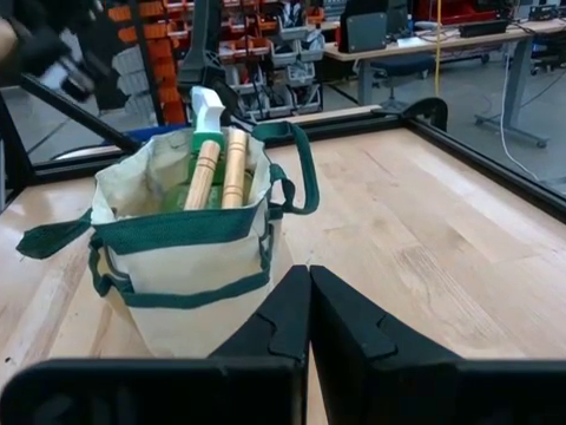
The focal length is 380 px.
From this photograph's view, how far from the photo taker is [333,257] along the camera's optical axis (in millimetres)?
412

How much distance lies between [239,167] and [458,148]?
16.75 inches

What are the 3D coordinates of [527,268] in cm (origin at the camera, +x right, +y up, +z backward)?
(23.4, -5.4, -37.0)

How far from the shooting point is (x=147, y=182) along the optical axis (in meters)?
0.341

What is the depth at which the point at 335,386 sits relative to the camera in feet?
0.246

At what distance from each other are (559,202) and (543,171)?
2.326 meters

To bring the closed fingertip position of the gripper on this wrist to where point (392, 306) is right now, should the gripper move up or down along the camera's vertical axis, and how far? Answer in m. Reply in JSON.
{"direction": "down", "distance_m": 0.065}

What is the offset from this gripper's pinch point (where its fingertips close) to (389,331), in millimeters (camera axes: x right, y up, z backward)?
(12, -1, 43)

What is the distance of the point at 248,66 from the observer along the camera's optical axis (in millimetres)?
2224

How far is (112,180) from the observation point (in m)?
0.293

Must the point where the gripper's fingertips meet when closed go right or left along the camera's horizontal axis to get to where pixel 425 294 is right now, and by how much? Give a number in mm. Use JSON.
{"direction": "right", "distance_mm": 123}

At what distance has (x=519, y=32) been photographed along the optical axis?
2.349 metres

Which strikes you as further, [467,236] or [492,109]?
[492,109]

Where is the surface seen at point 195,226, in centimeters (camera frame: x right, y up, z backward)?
(-5.0, -0.8, -21.3)

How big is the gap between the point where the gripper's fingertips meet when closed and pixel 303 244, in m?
0.328

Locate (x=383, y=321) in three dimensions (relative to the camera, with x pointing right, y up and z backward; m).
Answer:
(0.018, -0.020, -0.070)

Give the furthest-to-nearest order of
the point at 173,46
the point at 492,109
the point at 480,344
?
1. the point at 492,109
2. the point at 173,46
3. the point at 480,344

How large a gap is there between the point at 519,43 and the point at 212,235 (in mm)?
3148

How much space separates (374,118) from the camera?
0.764 m

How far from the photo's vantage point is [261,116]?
2.263 m

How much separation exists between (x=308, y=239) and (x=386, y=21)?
6.823 ft

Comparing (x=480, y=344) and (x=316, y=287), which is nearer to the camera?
(x=316, y=287)

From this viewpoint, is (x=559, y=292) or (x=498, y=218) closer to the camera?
(x=559, y=292)

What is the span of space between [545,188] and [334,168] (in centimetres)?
28.1

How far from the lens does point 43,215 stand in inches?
22.12

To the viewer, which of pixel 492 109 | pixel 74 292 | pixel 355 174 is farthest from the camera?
pixel 492 109

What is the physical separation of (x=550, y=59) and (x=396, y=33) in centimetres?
263.8
